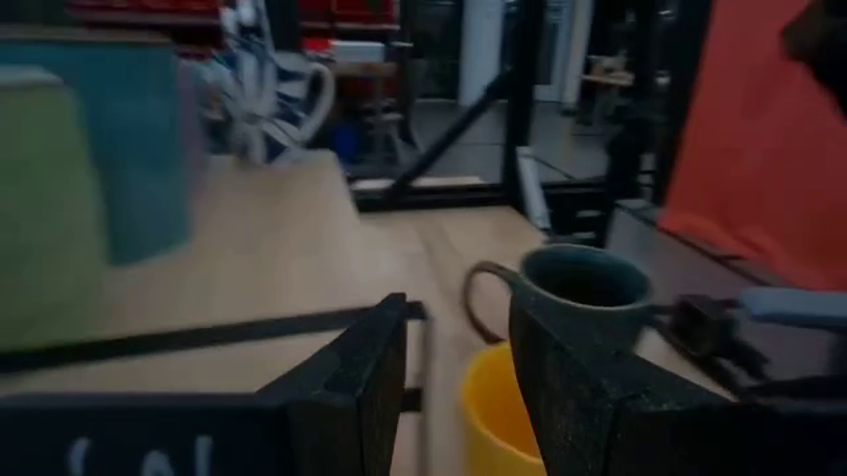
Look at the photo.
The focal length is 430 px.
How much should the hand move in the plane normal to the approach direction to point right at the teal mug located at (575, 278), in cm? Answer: It's 11.6 centimeters right and 9.8 centimeters down.
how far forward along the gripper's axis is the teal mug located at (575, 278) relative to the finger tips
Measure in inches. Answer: 9.3 inches ahead.
